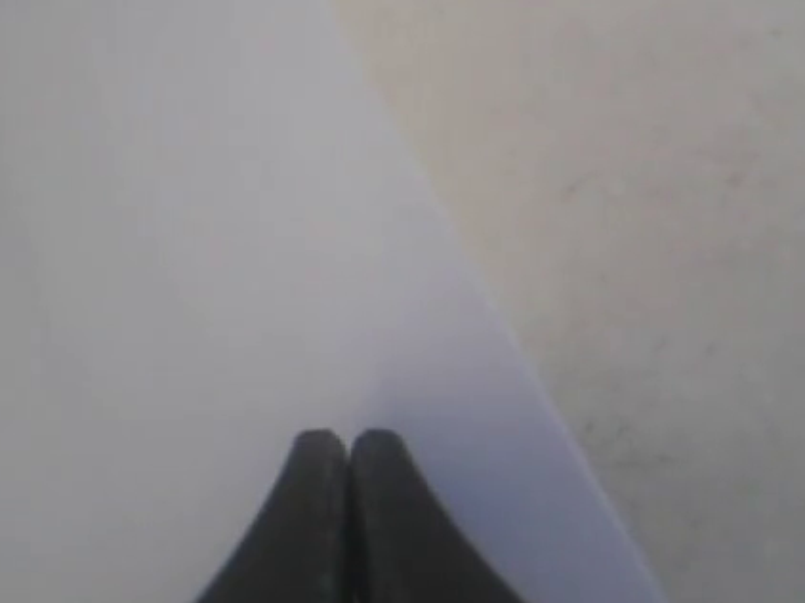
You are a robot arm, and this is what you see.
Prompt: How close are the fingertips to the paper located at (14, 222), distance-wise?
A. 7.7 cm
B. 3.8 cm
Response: A. 7.7 cm

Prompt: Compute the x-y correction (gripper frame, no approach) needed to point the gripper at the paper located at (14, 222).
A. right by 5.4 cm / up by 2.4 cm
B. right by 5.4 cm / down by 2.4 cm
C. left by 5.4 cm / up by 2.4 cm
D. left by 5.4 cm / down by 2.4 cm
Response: C. left by 5.4 cm / up by 2.4 cm

